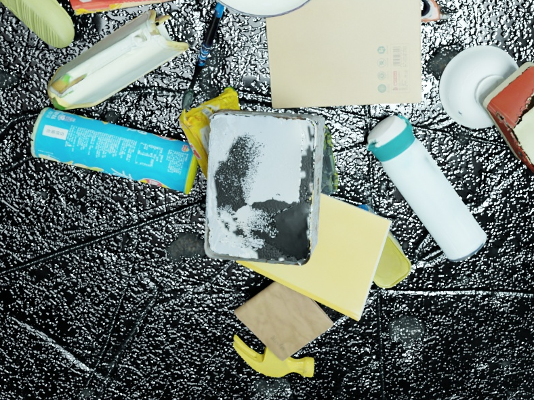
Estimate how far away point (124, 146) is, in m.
0.806
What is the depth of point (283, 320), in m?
0.901
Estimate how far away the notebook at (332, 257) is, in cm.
85.8
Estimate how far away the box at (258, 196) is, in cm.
79.0
